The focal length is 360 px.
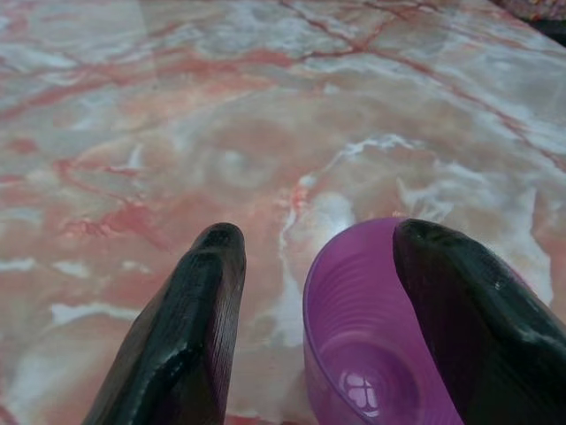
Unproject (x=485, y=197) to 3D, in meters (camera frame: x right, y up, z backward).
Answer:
(0.150, 0.007, -0.262)

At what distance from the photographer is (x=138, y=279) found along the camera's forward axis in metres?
0.202

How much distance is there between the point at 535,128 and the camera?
333mm

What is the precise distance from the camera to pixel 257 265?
212 millimetres

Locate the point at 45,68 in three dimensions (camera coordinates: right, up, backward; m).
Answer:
(-0.245, 0.144, -0.371)

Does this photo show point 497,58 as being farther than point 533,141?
Yes

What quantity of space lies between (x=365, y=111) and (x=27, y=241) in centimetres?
28.7

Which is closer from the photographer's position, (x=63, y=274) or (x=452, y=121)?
(x=63, y=274)

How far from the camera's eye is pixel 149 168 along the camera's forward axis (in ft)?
0.879

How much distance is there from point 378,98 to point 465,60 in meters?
0.170

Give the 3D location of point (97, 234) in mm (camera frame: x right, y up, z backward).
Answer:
(-115, -17, -223)

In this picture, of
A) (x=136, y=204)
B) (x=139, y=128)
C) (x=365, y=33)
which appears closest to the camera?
(x=136, y=204)

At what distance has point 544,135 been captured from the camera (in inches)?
12.83

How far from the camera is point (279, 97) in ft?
1.140

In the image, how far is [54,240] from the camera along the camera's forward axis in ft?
0.719

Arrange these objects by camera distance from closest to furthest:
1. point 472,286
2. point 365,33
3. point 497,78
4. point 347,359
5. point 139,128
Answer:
point 472,286
point 347,359
point 139,128
point 497,78
point 365,33

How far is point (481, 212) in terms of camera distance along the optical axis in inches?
9.88

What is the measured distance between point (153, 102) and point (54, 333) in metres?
0.223

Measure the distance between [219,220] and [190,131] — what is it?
106 millimetres

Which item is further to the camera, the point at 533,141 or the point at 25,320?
the point at 533,141

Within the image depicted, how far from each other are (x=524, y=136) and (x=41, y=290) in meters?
0.392

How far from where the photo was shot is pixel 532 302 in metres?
0.062

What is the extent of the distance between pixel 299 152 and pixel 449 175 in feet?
0.391
